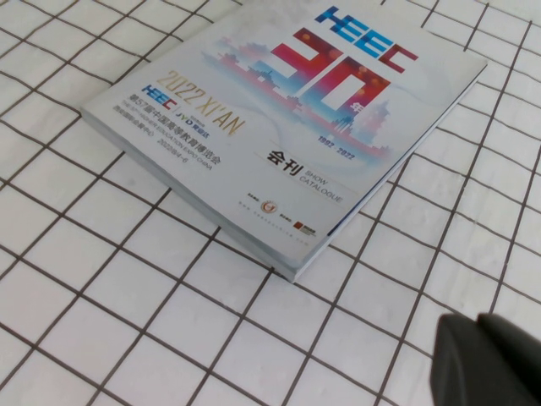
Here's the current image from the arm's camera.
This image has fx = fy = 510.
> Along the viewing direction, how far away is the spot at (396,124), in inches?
around 16.9 in
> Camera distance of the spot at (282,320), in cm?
around 33.4 cm
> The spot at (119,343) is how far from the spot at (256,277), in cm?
around 9.6 cm
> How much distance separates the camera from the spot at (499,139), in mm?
around 448 mm
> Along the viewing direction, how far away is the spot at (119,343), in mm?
around 313 mm
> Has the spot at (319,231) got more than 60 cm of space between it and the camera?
no
